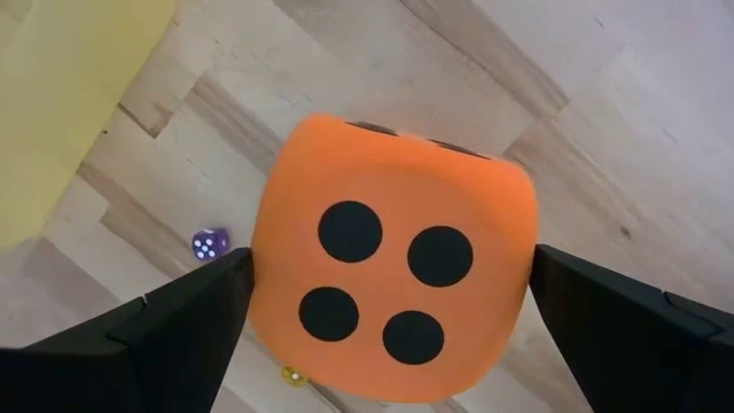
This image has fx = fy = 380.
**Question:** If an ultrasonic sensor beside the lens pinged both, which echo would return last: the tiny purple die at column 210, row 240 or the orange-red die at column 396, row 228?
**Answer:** the tiny purple die

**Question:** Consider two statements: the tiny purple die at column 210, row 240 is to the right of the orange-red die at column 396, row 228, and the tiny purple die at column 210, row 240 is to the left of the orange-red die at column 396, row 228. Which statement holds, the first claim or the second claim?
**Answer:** the second claim

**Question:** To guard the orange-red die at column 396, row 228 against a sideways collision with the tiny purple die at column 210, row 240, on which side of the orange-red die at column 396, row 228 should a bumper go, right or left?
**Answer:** left

